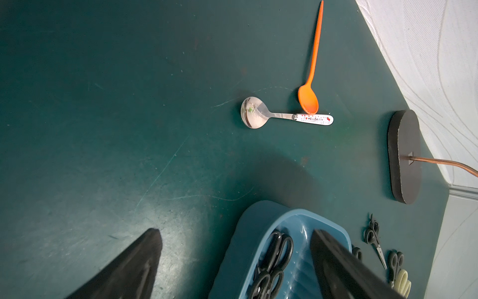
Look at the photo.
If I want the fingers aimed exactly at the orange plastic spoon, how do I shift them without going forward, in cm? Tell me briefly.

10.6 centimetres right and 3.4 centimetres up in the tool frame.

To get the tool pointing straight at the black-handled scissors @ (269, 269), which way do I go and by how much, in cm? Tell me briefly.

Roughly 4.4 centimetres right and 15.3 centimetres down.

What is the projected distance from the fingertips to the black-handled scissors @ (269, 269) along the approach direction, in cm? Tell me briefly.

Looks like 6.8 centimetres.

